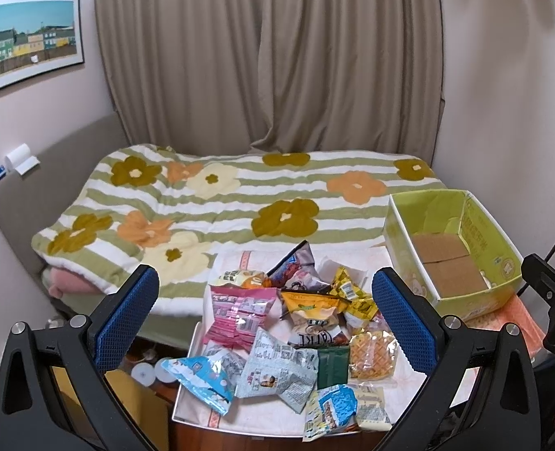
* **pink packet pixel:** <238, 316>
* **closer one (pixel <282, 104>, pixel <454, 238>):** pixel <454, 238>
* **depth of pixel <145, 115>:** 146.0 centimeters
